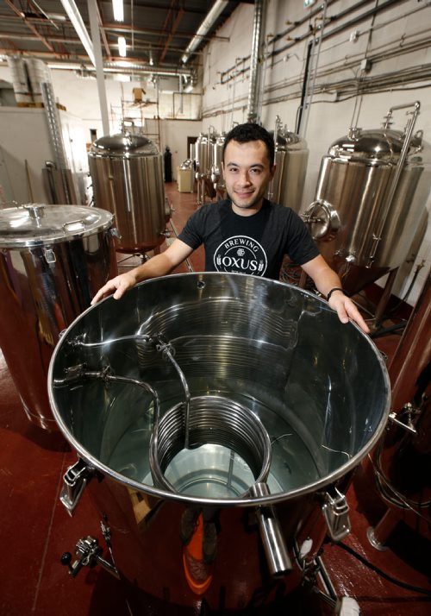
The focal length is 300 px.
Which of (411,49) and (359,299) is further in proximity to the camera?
(359,299)

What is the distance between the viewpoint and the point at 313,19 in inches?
132

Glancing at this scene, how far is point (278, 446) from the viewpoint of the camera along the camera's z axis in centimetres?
113

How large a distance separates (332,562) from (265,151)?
1456mm

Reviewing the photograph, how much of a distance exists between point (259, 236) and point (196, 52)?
1008cm

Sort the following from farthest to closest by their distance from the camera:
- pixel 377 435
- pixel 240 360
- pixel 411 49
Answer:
pixel 411 49 > pixel 240 360 > pixel 377 435

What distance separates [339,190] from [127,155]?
59.9 inches

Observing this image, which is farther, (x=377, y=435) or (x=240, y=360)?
(x=240, y=360)

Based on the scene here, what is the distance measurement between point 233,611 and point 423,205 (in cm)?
245

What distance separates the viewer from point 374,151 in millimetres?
1867

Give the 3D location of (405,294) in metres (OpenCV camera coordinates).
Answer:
(1.56, -0.11, 2.49)

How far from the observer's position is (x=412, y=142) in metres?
1.87

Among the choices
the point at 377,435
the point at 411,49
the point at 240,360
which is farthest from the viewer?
the point at 411,49

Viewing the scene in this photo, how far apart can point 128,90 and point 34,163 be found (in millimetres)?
9533

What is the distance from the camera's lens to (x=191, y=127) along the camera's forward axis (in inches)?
356

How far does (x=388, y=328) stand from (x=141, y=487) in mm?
2306

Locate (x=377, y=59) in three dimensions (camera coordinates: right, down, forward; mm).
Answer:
(1334, -2046, 2502)

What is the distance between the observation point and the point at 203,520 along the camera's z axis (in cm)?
42

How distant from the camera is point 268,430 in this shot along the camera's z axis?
3.83 feet

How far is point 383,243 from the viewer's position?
207 centimetres

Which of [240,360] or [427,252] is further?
[427,252]

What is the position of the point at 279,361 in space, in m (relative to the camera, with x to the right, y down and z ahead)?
(0.24, 0.20, 1.15)

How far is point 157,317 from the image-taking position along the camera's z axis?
108cm
